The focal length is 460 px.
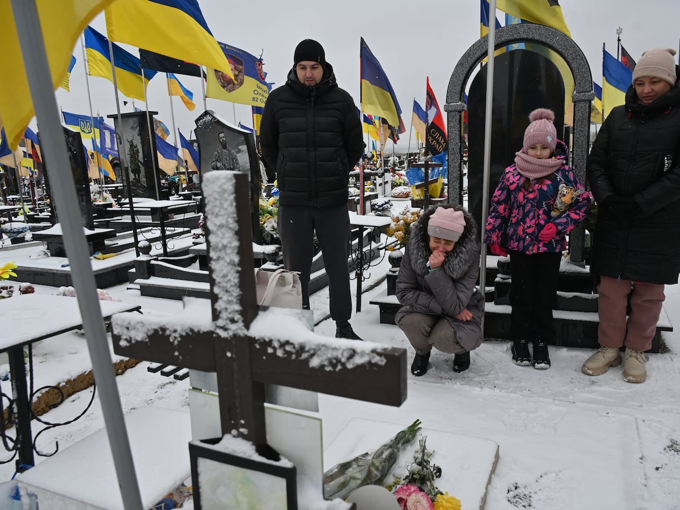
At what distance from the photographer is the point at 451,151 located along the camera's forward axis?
3.80 meters

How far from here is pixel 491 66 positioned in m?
3.19

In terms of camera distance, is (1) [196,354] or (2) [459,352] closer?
(1) [196,354]

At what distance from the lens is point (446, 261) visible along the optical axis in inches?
110

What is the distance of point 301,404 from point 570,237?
10.9 ft

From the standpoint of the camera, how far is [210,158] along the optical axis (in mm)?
5587

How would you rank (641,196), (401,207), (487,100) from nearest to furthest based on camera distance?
(641,196) < (487,100) < (401,207)

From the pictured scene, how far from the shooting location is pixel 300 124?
3288 mm

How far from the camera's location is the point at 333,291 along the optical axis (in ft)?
11.5

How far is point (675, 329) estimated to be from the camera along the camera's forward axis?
11.5ft

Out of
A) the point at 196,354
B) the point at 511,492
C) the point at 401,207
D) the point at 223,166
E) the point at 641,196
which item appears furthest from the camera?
the point at 401,207

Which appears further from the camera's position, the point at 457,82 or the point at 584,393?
the point at 457,82

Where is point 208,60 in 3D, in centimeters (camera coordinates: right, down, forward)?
(-63, -92, 220)

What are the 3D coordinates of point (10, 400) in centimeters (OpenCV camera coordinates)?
(-147, 65, 208)

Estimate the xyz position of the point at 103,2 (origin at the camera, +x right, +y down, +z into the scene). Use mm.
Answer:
(-447, -477, 880)

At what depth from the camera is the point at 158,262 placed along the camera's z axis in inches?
216

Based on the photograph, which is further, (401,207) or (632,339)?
(401,207)

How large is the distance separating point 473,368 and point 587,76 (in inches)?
91.5

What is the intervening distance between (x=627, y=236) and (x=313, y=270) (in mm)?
3459

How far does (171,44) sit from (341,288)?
1963 mm

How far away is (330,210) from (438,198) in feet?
22.8

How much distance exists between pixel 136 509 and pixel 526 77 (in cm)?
391

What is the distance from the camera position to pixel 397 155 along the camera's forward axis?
186 feet
